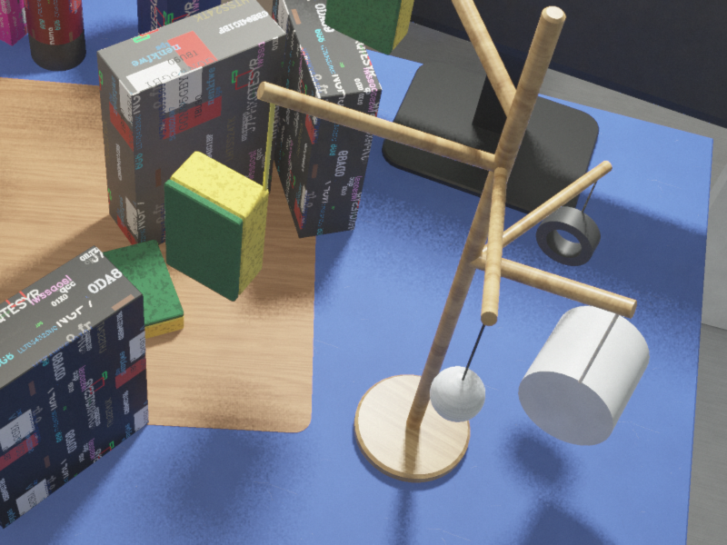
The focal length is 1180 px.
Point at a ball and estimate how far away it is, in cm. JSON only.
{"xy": [457, 394], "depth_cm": 66.5}
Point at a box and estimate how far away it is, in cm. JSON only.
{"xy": [186, 106], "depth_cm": 103.6}
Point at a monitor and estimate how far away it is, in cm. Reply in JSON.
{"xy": [590, 48], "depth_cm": 116.3}
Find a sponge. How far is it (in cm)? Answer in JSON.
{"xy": [214, 225], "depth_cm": 77.4}
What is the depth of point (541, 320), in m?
1.182
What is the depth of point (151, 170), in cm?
107.4
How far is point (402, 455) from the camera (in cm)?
105.9
